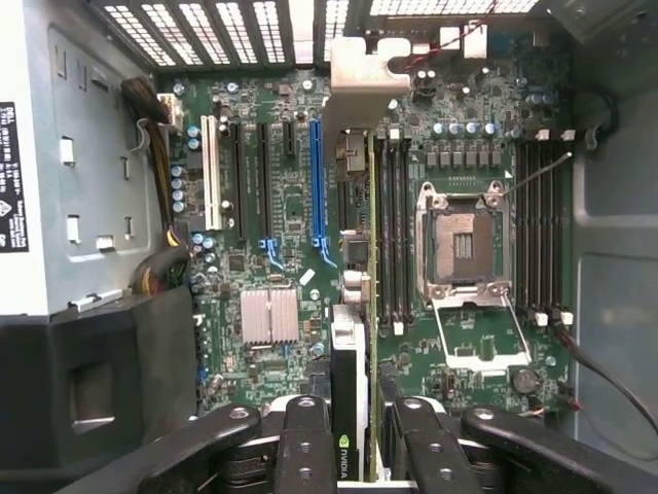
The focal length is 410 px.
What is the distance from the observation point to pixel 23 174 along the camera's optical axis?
0.573ft

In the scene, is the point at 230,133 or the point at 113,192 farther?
the point at 230,133

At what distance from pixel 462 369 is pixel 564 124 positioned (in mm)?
217

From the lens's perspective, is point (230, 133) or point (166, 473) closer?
point (166, 473)

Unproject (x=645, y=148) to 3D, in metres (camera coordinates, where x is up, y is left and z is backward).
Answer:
(0.067, -0.206, -0.259)

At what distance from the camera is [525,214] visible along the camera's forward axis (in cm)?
32.6

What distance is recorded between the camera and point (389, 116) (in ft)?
1.047

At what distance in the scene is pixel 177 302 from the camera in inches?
10.79

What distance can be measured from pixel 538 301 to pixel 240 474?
30.3 cm

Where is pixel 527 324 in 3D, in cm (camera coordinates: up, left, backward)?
(-6.0, -16.5, -33.3)

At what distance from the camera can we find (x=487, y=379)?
33.6 cm

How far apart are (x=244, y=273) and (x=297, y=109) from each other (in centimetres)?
13.6

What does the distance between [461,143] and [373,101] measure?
0.746ft

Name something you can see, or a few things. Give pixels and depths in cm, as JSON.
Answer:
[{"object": "motherboard", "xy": [277, 206], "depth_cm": 32.1}, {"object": "gpu", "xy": [345, 361], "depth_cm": 13.0}]

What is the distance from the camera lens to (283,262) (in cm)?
32.4

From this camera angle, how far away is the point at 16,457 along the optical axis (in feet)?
0.595

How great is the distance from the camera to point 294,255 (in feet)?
1.061

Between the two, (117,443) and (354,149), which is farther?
(117,443)
